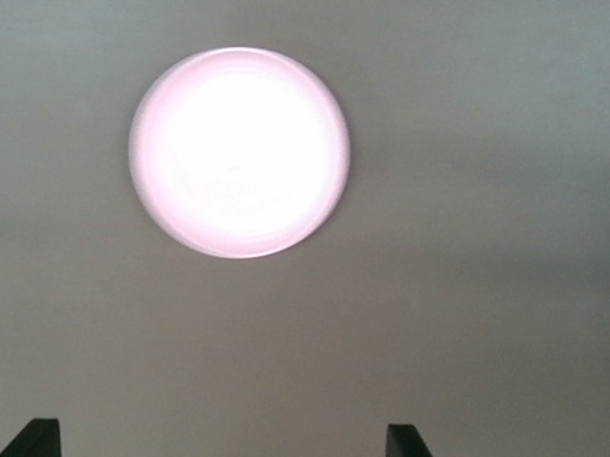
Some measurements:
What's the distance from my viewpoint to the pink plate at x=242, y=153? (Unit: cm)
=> approx. 54.0cm
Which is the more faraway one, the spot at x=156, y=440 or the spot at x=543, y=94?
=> the spot at x=156, y=440
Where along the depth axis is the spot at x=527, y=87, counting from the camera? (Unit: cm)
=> approx. 54.3cm
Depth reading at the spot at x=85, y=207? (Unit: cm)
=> approx. 55.3cm
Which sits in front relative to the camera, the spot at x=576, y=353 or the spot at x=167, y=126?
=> the spot at x=167, y=126
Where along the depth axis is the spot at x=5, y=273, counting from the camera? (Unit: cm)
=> approx. 56.8cm
